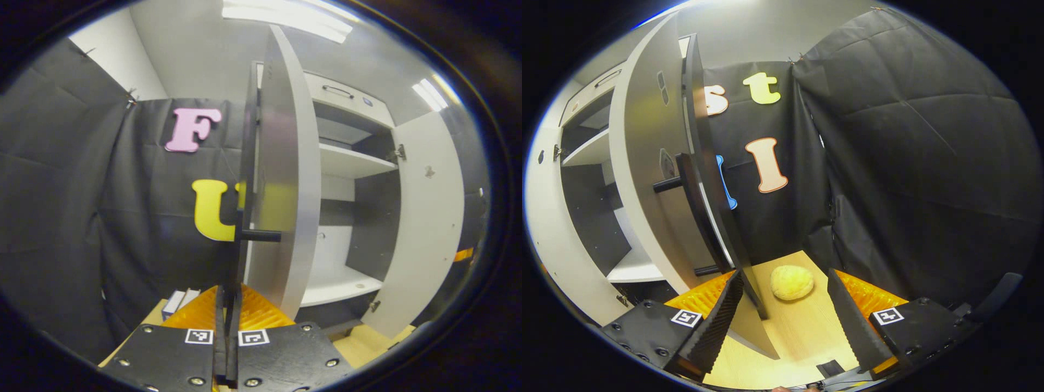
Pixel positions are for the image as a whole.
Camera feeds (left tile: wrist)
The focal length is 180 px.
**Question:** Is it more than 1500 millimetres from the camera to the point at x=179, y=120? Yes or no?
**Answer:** No.

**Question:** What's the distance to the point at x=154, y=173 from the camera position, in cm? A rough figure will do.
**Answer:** Around 58 centimetres.

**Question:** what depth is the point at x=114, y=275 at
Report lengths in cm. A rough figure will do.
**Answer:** 49 centimetres.

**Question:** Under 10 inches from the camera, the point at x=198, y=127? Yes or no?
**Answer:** No.

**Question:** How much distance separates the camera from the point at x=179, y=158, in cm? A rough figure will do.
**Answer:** Approximately 61 centimetres.

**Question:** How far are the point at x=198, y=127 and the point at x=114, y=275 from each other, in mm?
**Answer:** approx 852 millimetres

